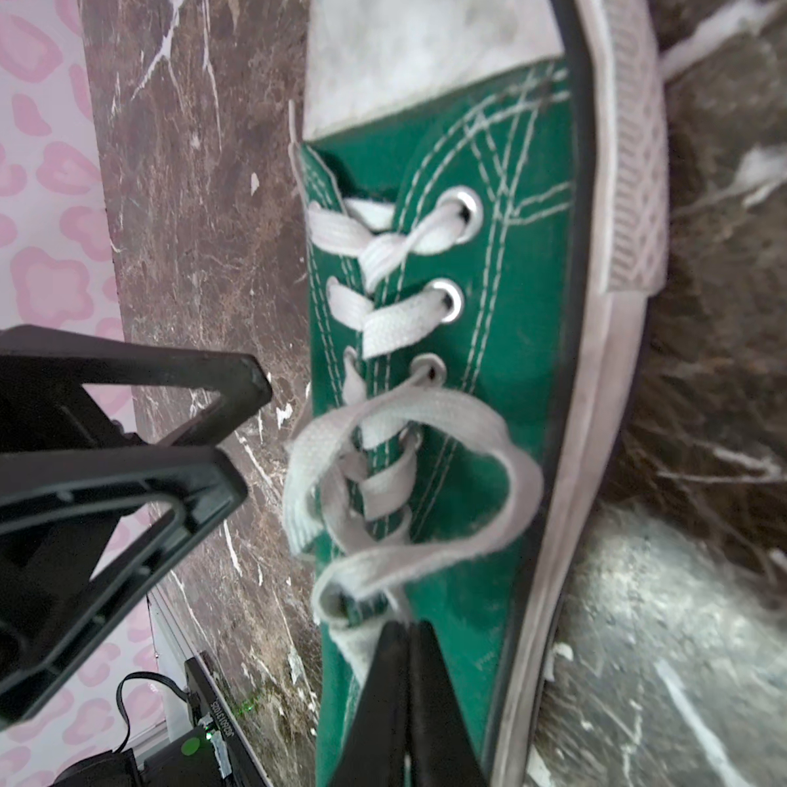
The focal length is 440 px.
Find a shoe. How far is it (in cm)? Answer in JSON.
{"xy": [481, 157], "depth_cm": 8.2}
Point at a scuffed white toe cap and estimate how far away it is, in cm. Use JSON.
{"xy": [393, 53], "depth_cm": 8.6}
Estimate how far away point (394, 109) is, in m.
0.09
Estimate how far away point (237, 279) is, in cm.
25.5
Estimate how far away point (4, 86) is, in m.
0.47
